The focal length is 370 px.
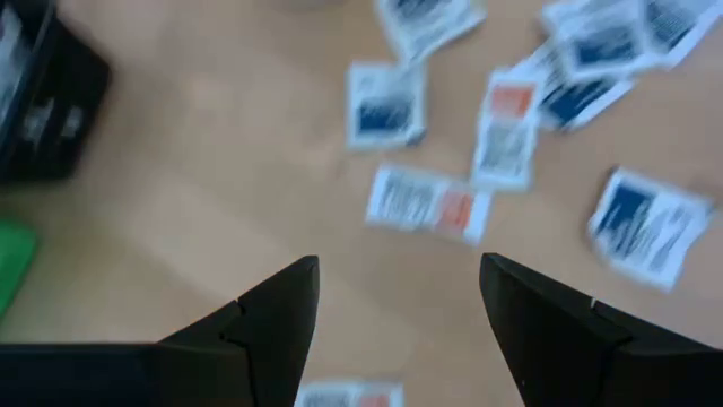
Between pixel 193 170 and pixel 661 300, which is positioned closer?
pixel 661 300

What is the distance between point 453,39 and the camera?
0.205 m

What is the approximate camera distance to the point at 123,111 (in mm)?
238

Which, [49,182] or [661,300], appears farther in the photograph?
[49,182]

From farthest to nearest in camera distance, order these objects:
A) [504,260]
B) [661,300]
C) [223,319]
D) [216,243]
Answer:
[216,243], [661,300], [504,260], [223,319]

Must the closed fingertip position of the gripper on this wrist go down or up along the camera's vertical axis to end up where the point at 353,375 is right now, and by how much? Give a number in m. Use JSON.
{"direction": "down", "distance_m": 0.074}

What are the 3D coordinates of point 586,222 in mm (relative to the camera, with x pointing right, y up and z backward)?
(115, -8, -186)

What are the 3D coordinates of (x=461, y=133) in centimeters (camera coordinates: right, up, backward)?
(5.4, 3.9, -20.0)

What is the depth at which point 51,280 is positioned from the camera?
23.5cm

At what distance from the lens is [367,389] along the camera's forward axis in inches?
7.71

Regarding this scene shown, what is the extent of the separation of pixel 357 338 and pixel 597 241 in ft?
0.441

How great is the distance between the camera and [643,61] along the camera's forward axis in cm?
18.7

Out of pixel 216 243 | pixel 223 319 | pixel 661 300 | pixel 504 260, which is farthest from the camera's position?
pixel 216 243

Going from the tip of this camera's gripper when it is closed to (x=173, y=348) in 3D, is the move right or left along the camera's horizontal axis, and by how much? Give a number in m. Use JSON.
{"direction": "left", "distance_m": 0.031}

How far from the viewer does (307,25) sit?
0.221m

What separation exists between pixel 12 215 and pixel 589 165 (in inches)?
14.10

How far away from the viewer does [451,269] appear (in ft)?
0.639

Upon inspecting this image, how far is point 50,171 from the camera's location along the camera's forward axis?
22.3 cm

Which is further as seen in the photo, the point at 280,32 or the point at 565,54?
the point at 280,32

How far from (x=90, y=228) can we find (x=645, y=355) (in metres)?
0.282

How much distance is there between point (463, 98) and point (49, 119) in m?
0.239

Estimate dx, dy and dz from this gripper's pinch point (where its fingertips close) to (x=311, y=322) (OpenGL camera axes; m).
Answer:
(-0.024, -0.012, 0.015)

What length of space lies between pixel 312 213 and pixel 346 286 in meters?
0.046

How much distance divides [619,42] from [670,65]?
27mm

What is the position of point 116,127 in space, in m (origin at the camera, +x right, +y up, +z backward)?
(-0.161, 0.051, -0.237)

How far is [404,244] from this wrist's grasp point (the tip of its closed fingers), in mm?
92

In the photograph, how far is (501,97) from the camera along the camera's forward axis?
0.648 ft
